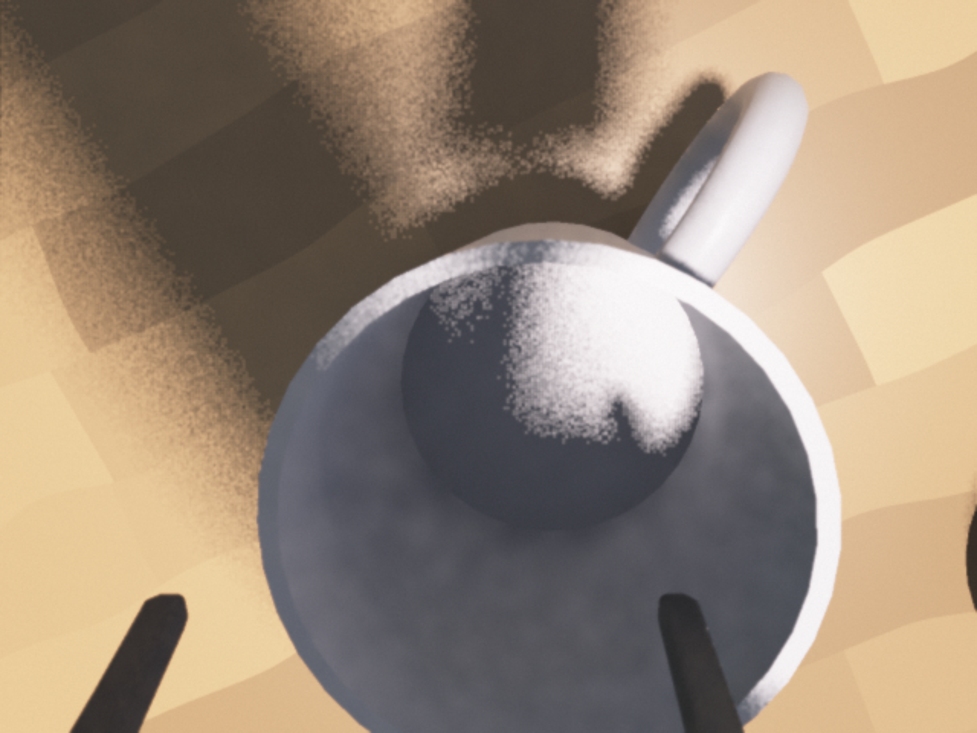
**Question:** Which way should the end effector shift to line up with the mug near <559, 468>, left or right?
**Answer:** Right.

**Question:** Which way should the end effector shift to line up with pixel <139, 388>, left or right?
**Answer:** Left.

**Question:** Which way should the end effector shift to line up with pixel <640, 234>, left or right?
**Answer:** Right.

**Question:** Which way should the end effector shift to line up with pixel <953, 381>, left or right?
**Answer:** Right.

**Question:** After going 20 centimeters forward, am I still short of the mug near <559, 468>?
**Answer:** No.

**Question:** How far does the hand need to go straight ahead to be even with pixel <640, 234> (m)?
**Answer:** 0.080 meters.

